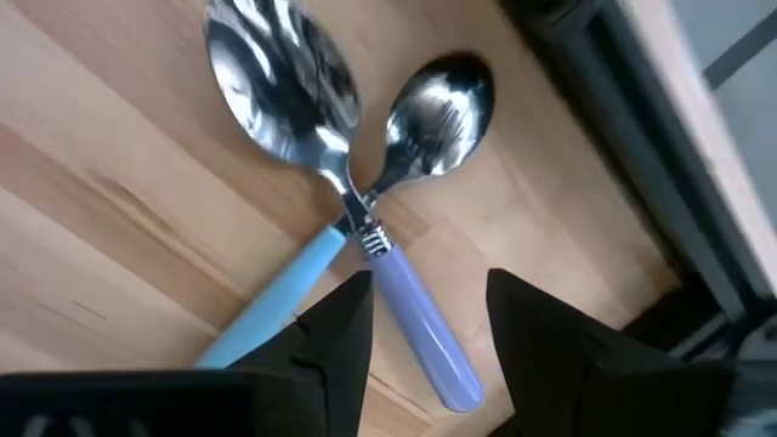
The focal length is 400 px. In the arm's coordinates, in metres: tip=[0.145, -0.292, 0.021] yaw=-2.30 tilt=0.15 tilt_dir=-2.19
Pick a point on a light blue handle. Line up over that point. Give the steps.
Light blue handle: at (284, 290)
Where the gripper would land: (414, 244)
Gap right in the image ≈ -0.044 m
Gap up in the image ≈ -0.012 m
Image right, in the arm's axes = (cos(yaw), sin(yaw)) = (cos(-2.30), sin(-2.30)) = (-0.666, -0.746)
Image up, in the arm's axes = (-sin(yaw), cos(yaw)) = (0.746, -0.666)
Move = gap right · image right + gap up · image up = -0.044 · (-0.666, -0.746) + (-0.012) · (0.746, -0.666) = (0.020, 0.041) m
Goal = tip + move = (0.145, -0.292) + (0.020, 0.041) = (0.165, -0.251) m
Distance to move = √(0.020² + 0.041²) = 0.046 m
Lined up before moving (within 0.02 m)? 0.046 ≥ 0.02, so no
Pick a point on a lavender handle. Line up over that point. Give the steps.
Lavender handle: at (419, 322)
Where the gripper would land: (414, 244)
Gap right in the image ≈ 0.002 m
Gap up in the image ≈ -0.028 m
Image right, in the arm's axes = (cos(yaw), sin(yaw)) = (cos(-2.30), sin(-2.30)) = (-0.666, -0.746)
Image up, in the arm's axes = (-sin(yaw), cos(yaw)) = (0.746, -0.666)
Move = gap right · image right + gap up · image up = 0.002 · (-0.666, -0.746) + (-0.028) · (0.746, -0.666) = (-0.022, 0.017) m
Goal = tip + move = (0.145, -0.292) + (-0.022, 0.017) = (0.123, -0.275) m
Distance to move = √((-0.022)² + 0.017²) = 0.028 m
Lined up before moving (within 0.02 m)? 0.028 ≥ 0.02, so no
